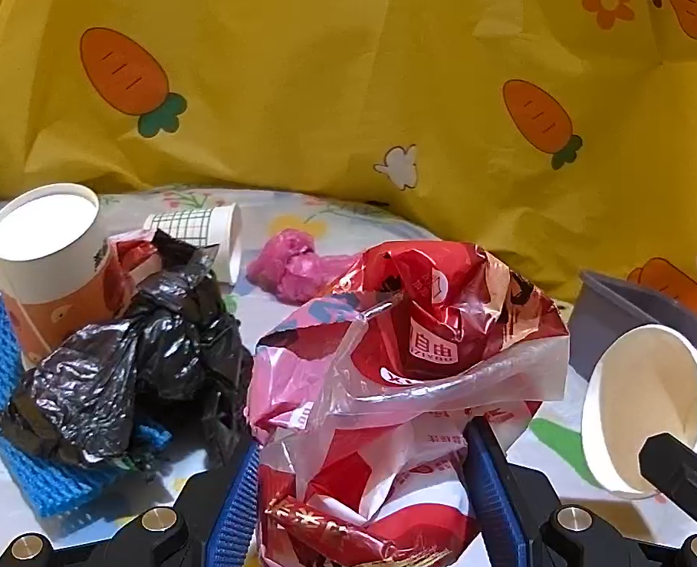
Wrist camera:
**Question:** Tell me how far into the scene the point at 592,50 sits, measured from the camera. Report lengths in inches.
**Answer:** about 22.0 inches

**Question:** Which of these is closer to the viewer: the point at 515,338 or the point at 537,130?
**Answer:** the point at 515,338

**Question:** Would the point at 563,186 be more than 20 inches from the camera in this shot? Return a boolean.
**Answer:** true

